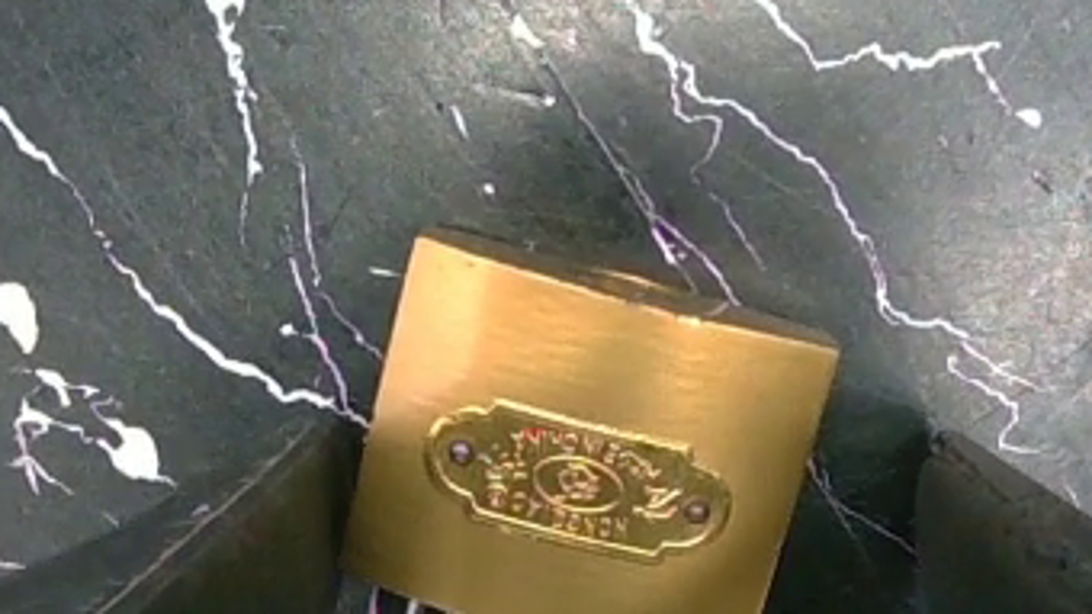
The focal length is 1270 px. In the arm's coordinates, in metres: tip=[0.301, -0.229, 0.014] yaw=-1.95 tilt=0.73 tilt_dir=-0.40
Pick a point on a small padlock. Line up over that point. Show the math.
Small padlock: pixel (589, 445)
Spot straight below the gripper: (626, 454)
Gap right in the image ≈ -0.004 m
Gap up in the image ≈ 0.006 m
Image right, in the arm's axes = (cos(yaw), sin(yaw)) = (cos(-1.95), sin(-1.95)) = (-0.370, -0.929)
Image up, in the arm's axes = (-sin(yaw), cos(yaw)) = (0.929, -0.370)
Move = gap right · image right + gap up · image up = -0.004 · (-0.370, -0.929) + 0.006 · (0.929, -0.370) = (0.007, 0.001) m
New position = tip + move = (0.301, -0.229) + (0.007, 0.001) = (0.308, -0.228) m
Distance to move = √(0.007² + 0.001²) = 0.007 m
Lined up before the move (within 0.02 m)? 0.007 < 0.02, so yes
